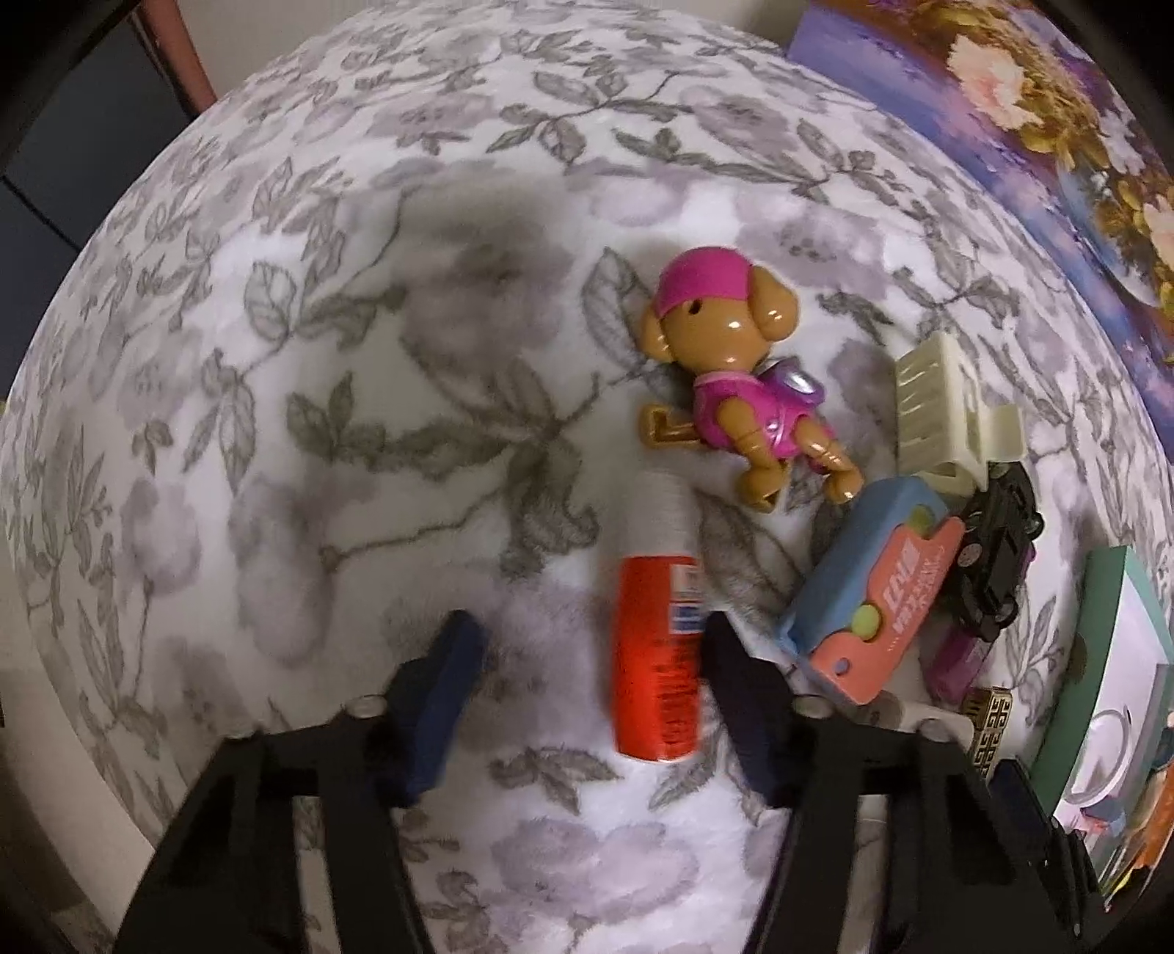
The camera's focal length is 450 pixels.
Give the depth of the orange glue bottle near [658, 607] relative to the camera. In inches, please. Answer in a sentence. Its depth is about 4.1 inches.
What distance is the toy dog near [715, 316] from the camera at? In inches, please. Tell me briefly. Maybe 4.2 inches.
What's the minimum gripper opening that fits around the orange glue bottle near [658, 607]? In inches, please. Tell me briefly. Approximately 0.9 inches.
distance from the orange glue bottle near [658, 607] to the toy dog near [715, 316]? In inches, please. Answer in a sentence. It comes to 3.0 inches.
